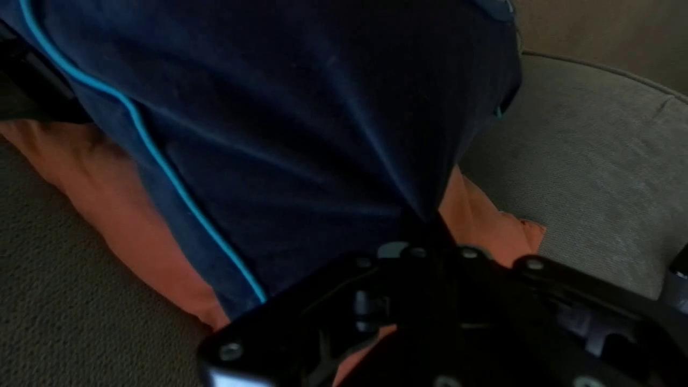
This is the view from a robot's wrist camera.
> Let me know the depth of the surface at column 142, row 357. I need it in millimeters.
237 mm.
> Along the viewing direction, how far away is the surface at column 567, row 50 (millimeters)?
1294 mm.
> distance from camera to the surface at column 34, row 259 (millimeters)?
228 mm.
